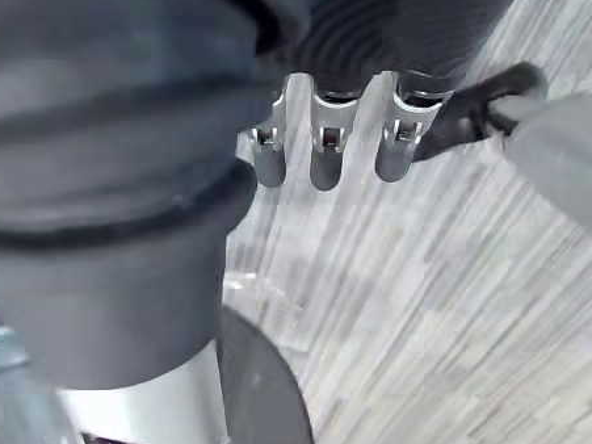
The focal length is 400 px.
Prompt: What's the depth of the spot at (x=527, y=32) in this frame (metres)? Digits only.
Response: 0.459

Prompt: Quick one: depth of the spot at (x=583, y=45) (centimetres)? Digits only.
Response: 45.5

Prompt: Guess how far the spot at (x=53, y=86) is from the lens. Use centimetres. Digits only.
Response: 4.3

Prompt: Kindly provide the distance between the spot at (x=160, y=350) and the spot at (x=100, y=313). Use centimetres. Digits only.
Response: 1.3

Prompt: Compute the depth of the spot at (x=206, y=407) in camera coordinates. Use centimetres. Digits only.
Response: 8.1

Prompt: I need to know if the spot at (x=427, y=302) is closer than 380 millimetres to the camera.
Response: no

